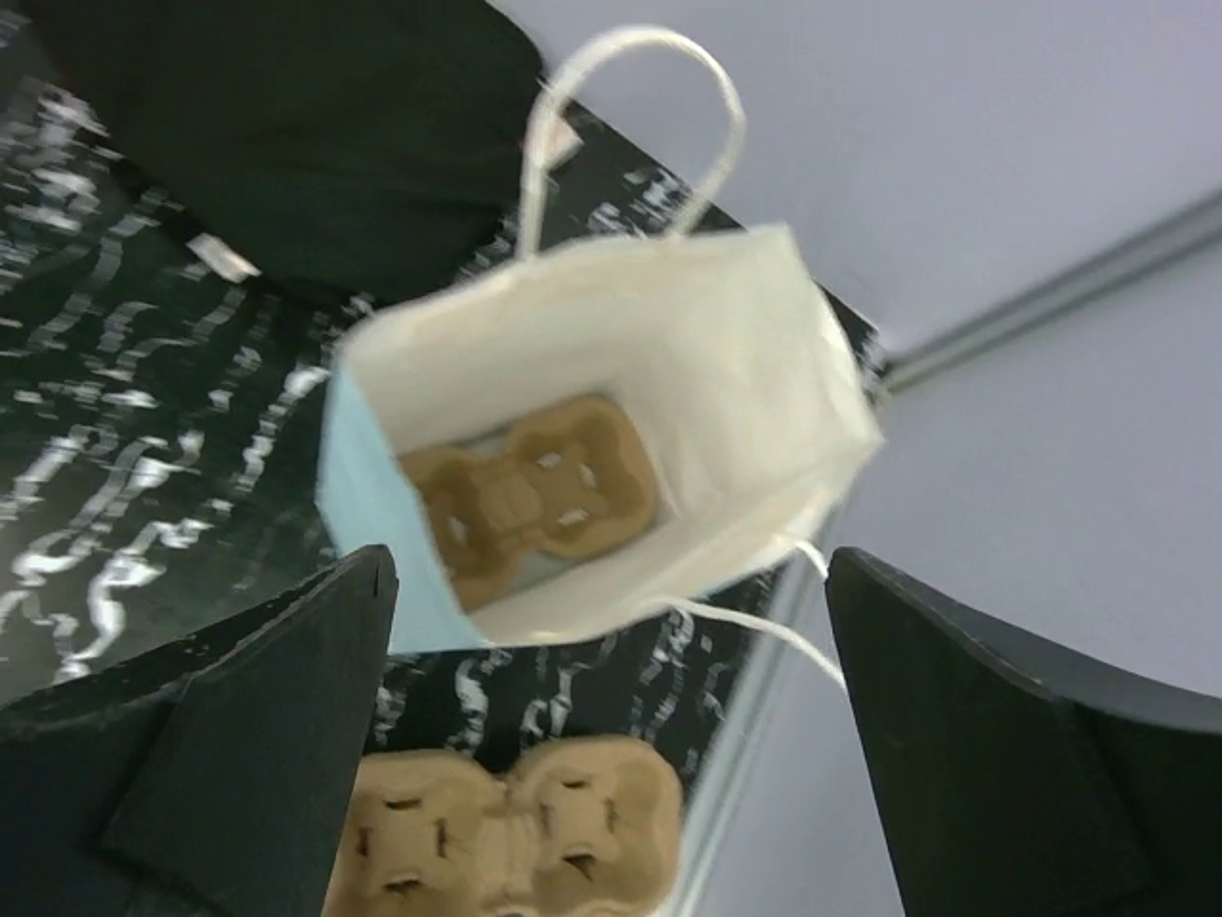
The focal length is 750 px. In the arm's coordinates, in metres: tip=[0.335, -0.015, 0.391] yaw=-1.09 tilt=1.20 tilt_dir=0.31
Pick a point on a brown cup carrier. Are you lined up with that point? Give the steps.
Brown cup carrier: pixel (566, 491)
Going straight down, the gripper lands at: (466, 619)
Offset right in the image ≈ 0.117 m
Offset up in the image ≈ 0.114 m
Image right, in the arm's axes = (cos(yaw), sin(yaw)) = (cos(-1.09), sin(-1.09)) = (0.462, -0.887)
Image up, in the arm's axes = (-sin(yaw), cos(yaw)) = (0.887, 0.462)
Move = offset right * image right + offset up * image up = 0.117 * (0.462, -0.887) + 0.114 * (0.887, 0.462) = (0.155, -0.051) m
Goal = tip + move = (0.335, -0.015) + (0.155, -0.051) = (0.490, -0.066) m
Length of the move = sqrt(0.155^2 + (-0.051)^2) = 0.163 m
Lined up (within 0.02 m)? 0.163 >= 0.02, so no
